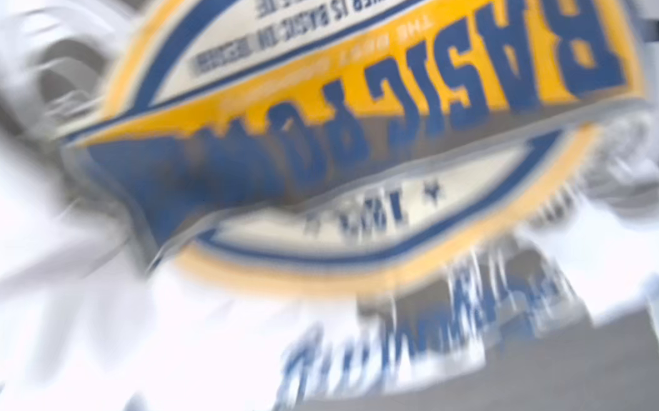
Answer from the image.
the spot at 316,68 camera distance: 14.6 cm
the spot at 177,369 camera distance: 12.2 cm
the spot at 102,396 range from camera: 11.6 cm
